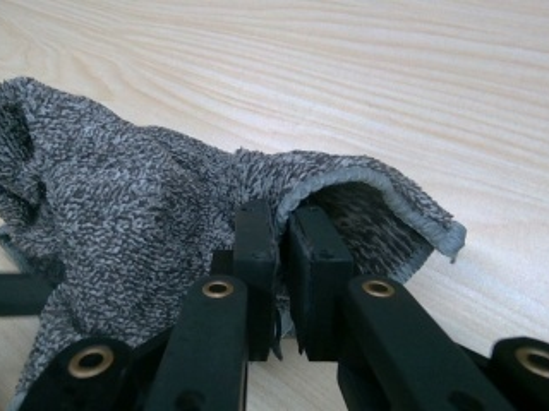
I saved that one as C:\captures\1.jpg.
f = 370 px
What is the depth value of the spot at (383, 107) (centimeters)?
20.5 centimeters.
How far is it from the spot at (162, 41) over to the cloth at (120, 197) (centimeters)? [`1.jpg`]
20.2 centimeters.
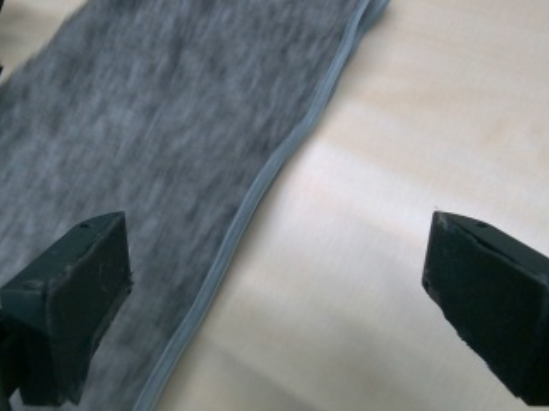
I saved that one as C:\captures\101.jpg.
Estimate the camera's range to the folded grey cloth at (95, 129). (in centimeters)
16.1 centimeters.
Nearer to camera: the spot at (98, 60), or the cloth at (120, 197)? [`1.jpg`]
The cloth at (120, 197).
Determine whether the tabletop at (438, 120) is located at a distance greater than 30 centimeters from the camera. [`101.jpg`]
No.
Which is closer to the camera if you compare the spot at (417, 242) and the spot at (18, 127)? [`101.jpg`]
The spot at (417, 242).
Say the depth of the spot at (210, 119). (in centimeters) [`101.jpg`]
16.4 centimeters.
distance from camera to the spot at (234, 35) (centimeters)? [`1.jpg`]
25.6 centimeters.
